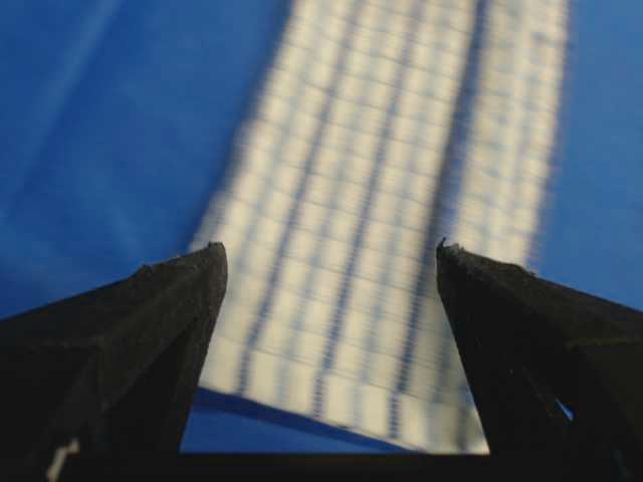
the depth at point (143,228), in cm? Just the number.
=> 25.3
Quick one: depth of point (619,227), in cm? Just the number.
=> 27.1
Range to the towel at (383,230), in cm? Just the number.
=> 26.0
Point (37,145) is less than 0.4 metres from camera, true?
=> yes
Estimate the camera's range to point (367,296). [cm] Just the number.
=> 24.8
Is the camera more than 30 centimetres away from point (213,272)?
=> no
